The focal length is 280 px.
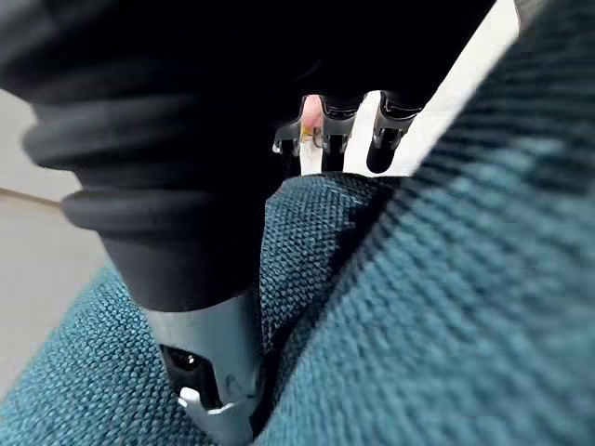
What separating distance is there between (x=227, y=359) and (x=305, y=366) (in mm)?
19

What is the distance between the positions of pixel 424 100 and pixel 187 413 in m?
0.13

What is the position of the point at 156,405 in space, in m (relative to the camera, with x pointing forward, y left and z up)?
(0.074, 0.035, -0.046)

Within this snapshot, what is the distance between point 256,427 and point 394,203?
70 mm

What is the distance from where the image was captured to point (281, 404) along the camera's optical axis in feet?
0.23

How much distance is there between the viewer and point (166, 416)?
2.88 inches

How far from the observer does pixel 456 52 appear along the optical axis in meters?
0.07

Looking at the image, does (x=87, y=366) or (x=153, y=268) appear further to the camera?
(x=87, y=366)

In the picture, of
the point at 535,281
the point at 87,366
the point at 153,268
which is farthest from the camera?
the point at 87,366

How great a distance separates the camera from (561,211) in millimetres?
37

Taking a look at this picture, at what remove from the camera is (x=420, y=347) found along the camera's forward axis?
4.6 centimetres

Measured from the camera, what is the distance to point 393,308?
0.05 metres

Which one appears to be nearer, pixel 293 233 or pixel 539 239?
pixel 539 239

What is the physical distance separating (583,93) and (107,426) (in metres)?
0.12

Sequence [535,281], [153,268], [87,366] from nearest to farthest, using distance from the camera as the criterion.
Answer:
[535,281], [153,268], [87,366]

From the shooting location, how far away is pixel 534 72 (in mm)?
43

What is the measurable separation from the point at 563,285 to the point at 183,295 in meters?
0.06

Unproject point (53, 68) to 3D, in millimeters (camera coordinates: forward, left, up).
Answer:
(40, 35, 24)

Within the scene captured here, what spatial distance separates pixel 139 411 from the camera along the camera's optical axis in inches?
2.86

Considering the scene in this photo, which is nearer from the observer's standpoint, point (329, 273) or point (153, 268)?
point (153, 268)

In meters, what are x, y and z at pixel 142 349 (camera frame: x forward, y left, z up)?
(0.084, 0.044, -0.035)

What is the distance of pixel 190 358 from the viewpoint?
66mm

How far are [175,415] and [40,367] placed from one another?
4.8 centimetres
